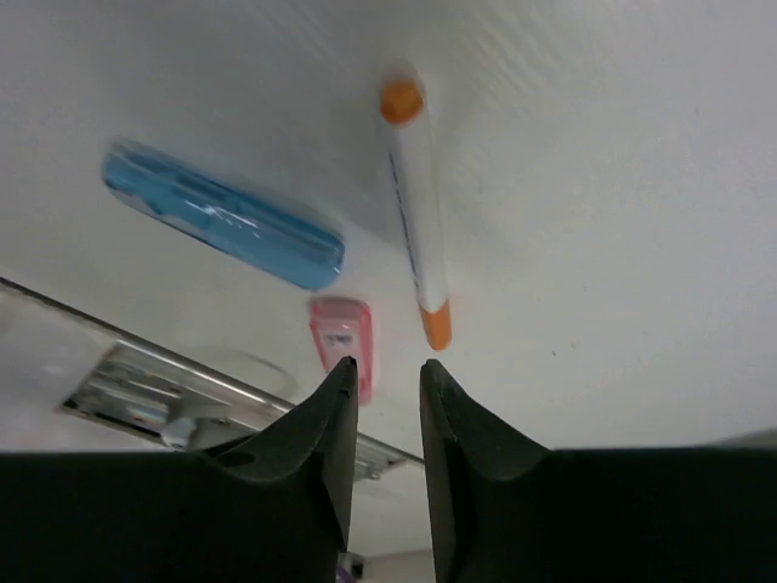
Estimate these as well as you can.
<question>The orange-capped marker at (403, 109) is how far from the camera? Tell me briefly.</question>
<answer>Approximately 5.1 inches.</answer>
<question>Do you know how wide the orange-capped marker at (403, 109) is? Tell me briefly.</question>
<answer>I'd put it at 0.5 inches.</answer>
